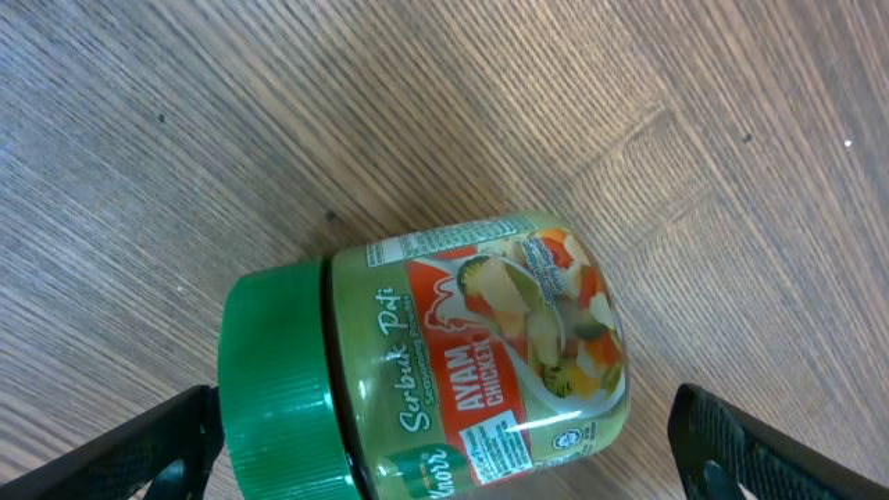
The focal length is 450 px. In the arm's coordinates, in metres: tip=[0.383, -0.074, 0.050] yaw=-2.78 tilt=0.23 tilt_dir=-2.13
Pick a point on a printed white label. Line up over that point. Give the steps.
Printed white label: pixel (497, 453)
Where the gripper would land: (440, 410)
Error right in the picture ≈ 0.010 m
Error up in the picture ≈ -0.003 m
Picture right, in the arm's axes = (cos(yaw), sin(yaw)) = (cos(-2.78), sin(-2.78)) = (-0.935, -0.354)
Picture up, in the arm's axes = (-sin(yaw), cos(yaw)) = (0.354, -0.935)
Move = error right · picture right + error up · picture up = 0.010 · (-0.935, -0.354) + (-0.003) · (0.354, -0.935) = (-0.010, -0.001) m
Target = tip + move = (0.383, -0.074) + (-0.010, -0.001) = (0.373, -0.075) m
Length of the move = √((-0.010)² + (-0.001)²) = 0.010 m
Lined up already (within 0.02 m)? 0.010 < 0.02, so yes
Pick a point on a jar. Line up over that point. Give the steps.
Jar: pixel (424, 349)
Where the gripper would land: (440, 410)
Error right in the picture ≈ -0.004 m
Error up in the picture ≈ 0.018 m
Picture right, in the arm's axes = (cos(yaw), sin(yaw)) = (cos(-2.78), sin(-2.78)) = (-0.935, -0.354)
Picture up, in the arm's axes = (-sin(yaw), cos(yaw)) = (0.354, -0.935)
Move = error right · picture right + error up · picture up = -0.004 · (-0.935, -0.354) + 0.018 · (0.354, -0.935) = (0.010, -0.015) m
Target = tip + move = (0.383, -0.074) + (0.010, -0.015) = (0.393, -0.089) m
Length of the move = √(0.010² + (-0.015)²) = 0.018 m
Lined up already (within 0.02 m)? 0.018 < 0.02, so yes
